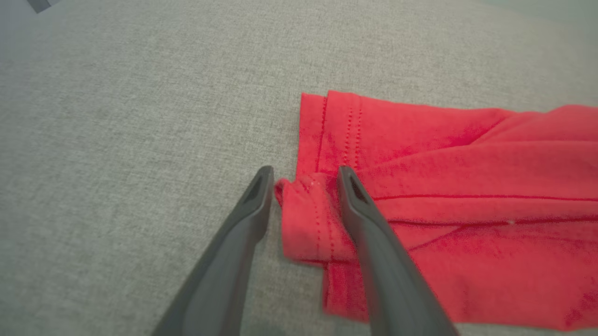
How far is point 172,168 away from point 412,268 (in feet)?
0.357

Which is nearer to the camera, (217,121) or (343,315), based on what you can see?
(343,315)

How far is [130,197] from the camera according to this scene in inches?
3.99

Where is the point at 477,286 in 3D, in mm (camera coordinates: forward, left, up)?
(87, -71, -52)

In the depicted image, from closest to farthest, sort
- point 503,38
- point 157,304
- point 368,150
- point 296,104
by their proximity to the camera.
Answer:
point 157,304, point 368,150, point 296,104, point 503,38

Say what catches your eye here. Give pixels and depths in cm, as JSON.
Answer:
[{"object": "garment", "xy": [444, 163], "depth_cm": 10.2}]

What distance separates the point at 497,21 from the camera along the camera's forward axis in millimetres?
228

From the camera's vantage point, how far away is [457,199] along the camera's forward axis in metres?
0.098

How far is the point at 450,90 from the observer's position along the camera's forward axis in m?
0.152

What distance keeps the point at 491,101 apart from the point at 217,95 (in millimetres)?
180

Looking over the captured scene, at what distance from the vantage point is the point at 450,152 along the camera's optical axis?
0.101 metres

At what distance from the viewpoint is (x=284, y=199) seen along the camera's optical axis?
98 millimetres

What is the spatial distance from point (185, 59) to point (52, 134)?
0.290 feet

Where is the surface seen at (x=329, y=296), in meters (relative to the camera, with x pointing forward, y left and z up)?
(0.087, -0.011, -0.054)

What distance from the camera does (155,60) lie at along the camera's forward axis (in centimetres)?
15.3

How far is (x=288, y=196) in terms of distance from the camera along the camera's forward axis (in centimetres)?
9.9

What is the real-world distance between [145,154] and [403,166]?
4.97 inches

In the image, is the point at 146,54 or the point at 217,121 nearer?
the point at 217,121
